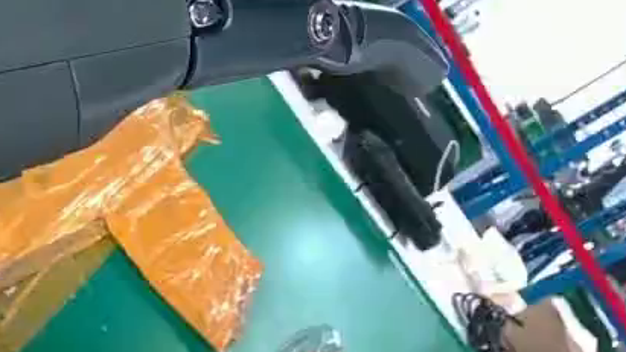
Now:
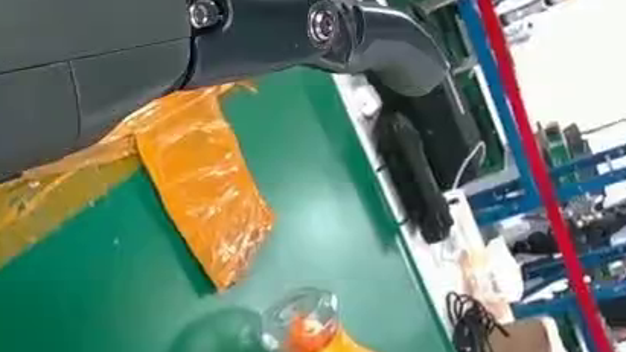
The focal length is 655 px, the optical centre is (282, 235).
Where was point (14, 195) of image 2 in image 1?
out of view
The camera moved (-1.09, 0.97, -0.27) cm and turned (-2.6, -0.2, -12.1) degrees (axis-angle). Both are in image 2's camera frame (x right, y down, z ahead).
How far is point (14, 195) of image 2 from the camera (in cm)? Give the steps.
Match in image 1: out of view, so can't triangulate
Depth by eye ≈ 30.5 cm
